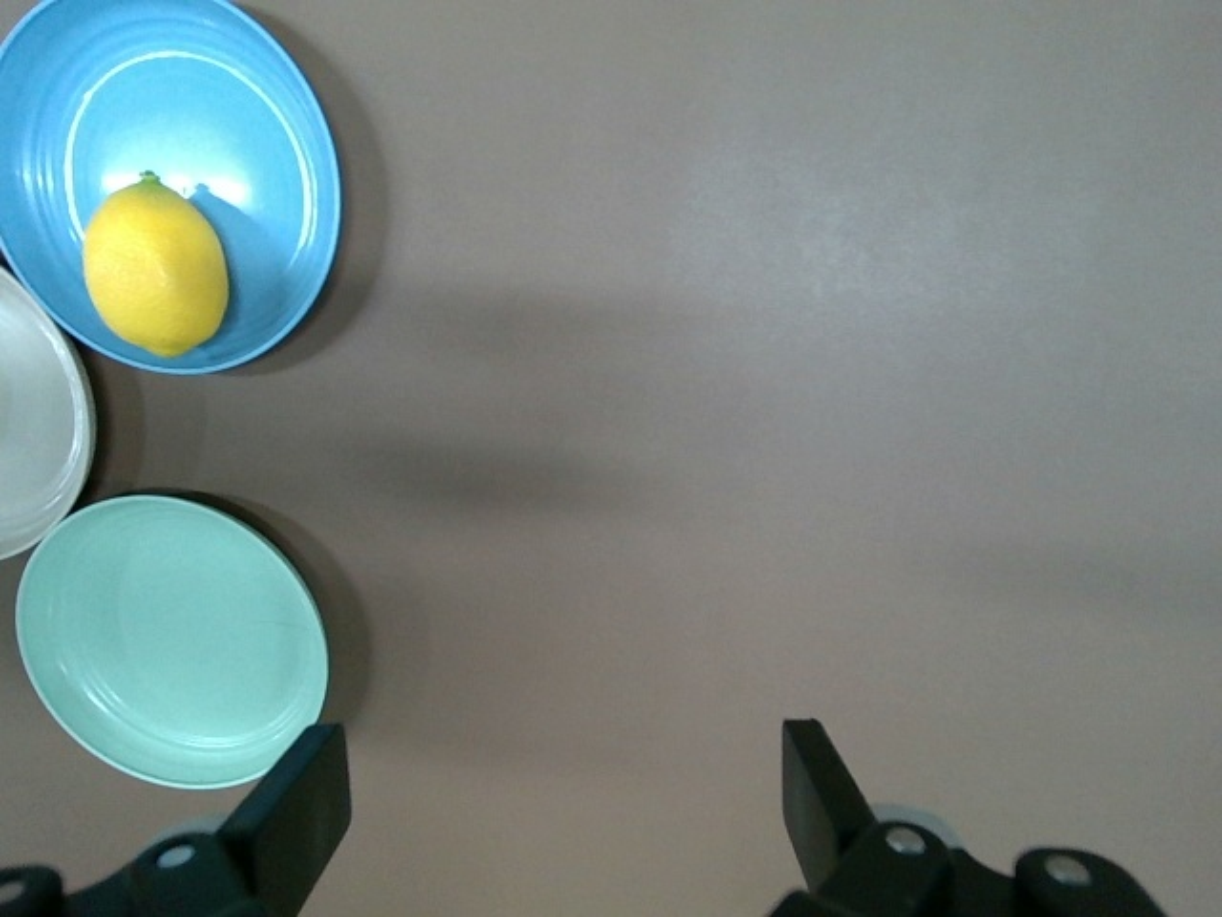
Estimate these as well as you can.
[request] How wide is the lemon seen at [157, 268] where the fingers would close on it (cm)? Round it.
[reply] about 7 cm
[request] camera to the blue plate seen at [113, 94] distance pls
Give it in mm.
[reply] about 394 mm
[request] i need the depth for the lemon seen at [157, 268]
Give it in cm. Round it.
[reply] about 36 cm
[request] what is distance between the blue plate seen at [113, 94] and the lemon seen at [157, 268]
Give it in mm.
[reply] about 117 mm
